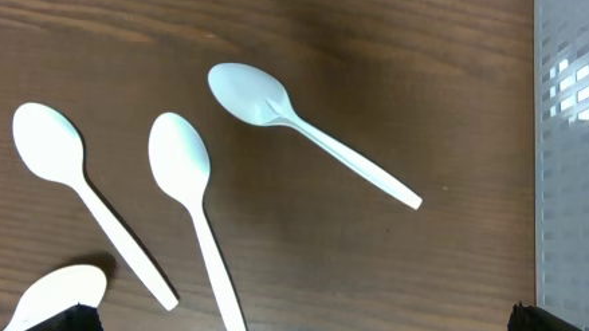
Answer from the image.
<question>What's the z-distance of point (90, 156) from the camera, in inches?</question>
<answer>11.3 in.</answer>
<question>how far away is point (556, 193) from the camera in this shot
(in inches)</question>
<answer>10.7 in.</answer>
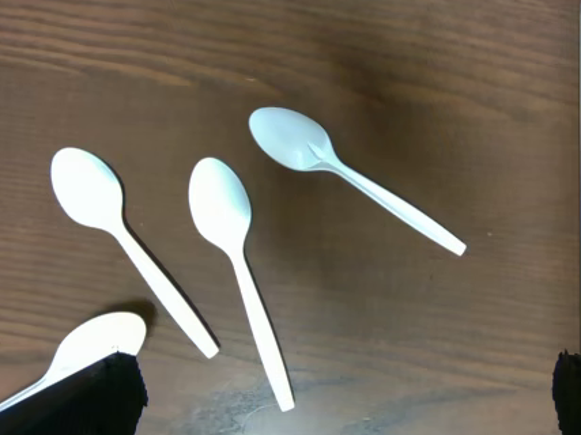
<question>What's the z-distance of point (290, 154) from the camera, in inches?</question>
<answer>11.7 in.</answer>
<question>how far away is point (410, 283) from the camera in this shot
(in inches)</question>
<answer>11.0 in.</answer>
